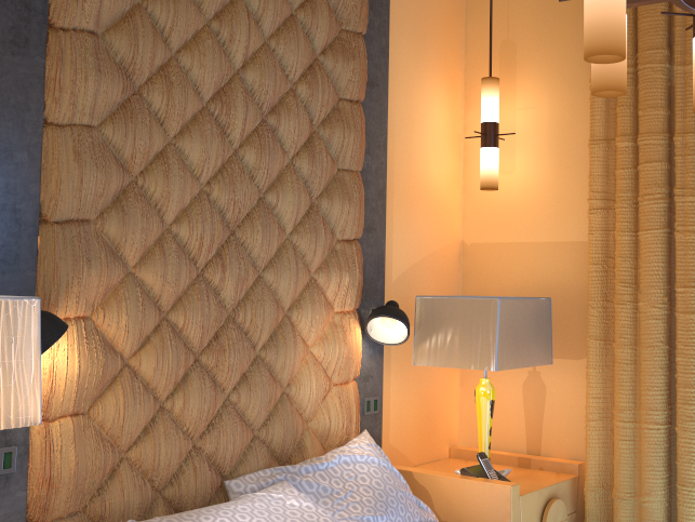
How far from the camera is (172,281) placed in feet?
10.6

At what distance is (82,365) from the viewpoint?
2.96 meters

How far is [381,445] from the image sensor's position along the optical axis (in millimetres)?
4192

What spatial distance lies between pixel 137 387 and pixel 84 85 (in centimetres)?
96

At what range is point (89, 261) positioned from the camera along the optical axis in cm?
297

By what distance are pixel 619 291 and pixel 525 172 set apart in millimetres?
841

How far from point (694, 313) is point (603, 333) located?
1.42ft

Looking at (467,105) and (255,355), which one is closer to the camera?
(255,355)

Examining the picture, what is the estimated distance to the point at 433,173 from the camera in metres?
4.61

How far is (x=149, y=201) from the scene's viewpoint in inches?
126

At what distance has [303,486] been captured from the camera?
3.54 m

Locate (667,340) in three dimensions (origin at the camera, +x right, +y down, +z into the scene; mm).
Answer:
(1335, 335, 3930)

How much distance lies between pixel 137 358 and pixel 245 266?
54cm

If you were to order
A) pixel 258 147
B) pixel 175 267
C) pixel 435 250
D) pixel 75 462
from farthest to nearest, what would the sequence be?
pixel 435 250
pixel 258 147
pixel 175 267
pixel 75 462

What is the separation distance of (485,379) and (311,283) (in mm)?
917

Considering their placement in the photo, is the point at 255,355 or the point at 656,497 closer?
the point at 255,355

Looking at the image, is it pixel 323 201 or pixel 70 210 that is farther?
pixel 323 201

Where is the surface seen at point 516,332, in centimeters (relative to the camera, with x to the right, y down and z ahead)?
(70, 30, 397)

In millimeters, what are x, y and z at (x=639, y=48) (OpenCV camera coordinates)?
(1252, -914, 4003)

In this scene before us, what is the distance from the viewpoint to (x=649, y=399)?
3.92 m

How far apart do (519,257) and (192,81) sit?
6.37 ft

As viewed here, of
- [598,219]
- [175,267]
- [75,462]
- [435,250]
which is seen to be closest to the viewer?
[75,462]

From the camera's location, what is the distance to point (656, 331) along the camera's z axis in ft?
12.8
